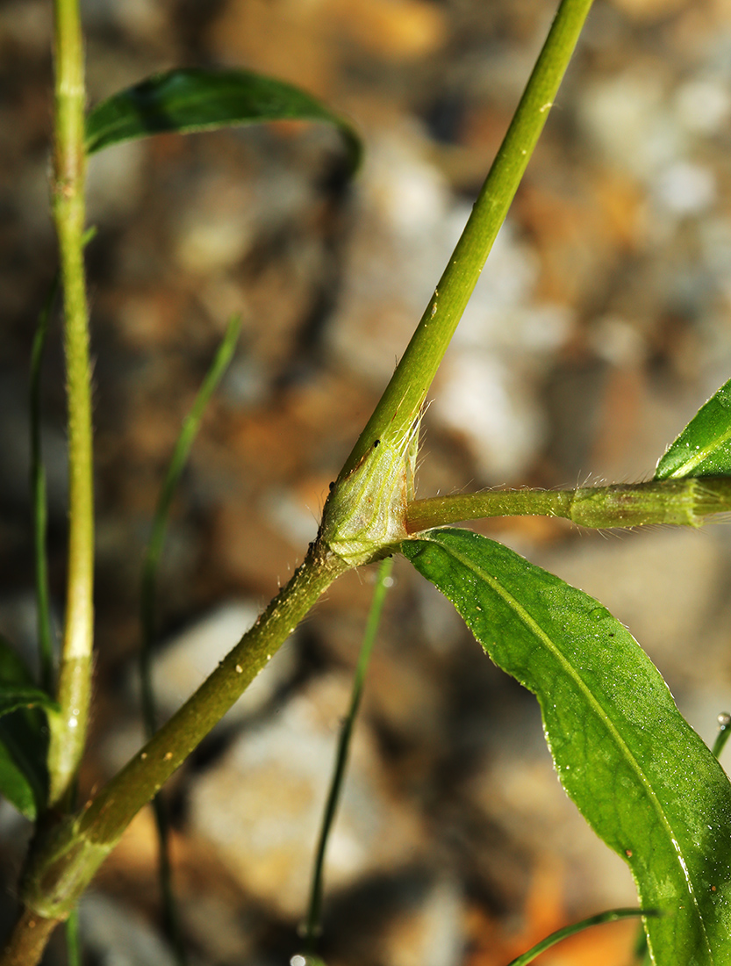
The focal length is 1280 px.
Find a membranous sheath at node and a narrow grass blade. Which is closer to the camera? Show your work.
Membranous sheath at node: pixel (372, 501), depth ≈ 6.9 cm
Narrow grass blade: pixel (342, 756), depth ≈ 9.3 cm
Depths: 6.9 < 9.3
Closer to the camera: membranous sheath at node
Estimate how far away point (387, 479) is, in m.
0.069
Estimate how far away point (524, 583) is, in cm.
7.1
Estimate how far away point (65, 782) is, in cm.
8.0
